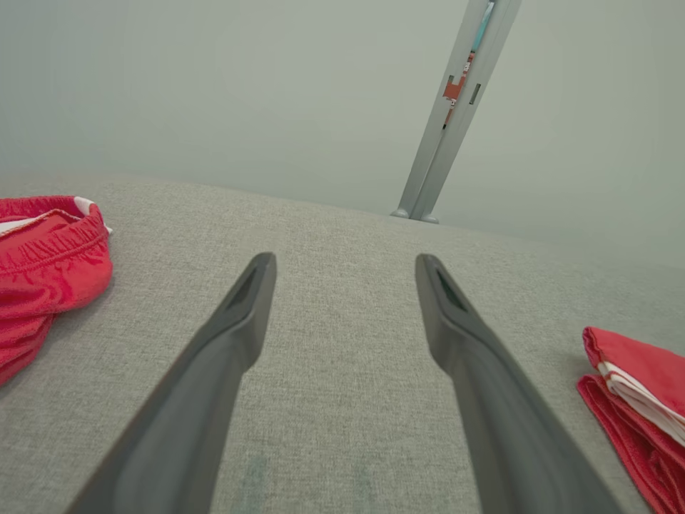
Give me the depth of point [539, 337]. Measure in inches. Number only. 10.6
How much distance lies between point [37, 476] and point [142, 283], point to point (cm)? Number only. 11.7
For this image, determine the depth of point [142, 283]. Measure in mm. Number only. 225
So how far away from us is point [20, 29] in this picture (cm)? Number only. 48.4
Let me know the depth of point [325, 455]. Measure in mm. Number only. 167
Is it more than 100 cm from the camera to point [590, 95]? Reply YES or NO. NO.
